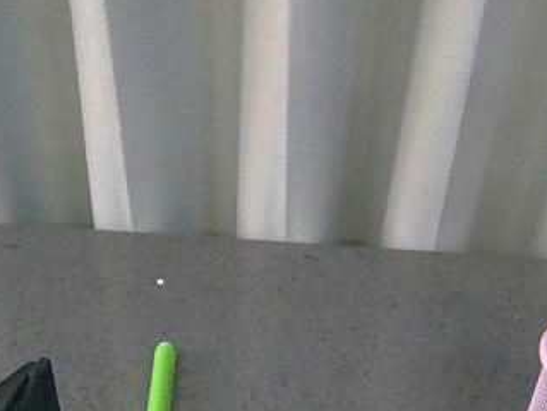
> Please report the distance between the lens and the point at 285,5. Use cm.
55.2 centimeters
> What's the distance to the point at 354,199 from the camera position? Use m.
0.690 meters
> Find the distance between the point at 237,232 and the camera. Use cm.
70.4 centimeters
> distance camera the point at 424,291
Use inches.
24.2 inches
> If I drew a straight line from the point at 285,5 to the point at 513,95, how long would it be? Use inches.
8.9 inches
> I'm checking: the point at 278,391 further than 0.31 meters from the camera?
yep
